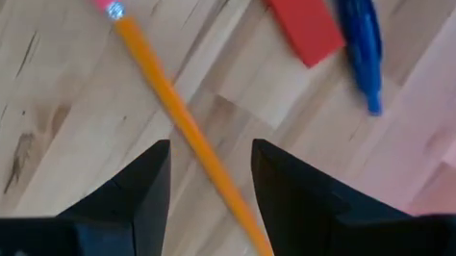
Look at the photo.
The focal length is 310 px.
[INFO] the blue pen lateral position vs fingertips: 6.5cm to the right
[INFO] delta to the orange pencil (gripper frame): 2.2cm to the left, then 1.2cm up, then 3.6cm forward
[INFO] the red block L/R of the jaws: right
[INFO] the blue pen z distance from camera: 14.0cm
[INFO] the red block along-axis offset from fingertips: 4.7cm
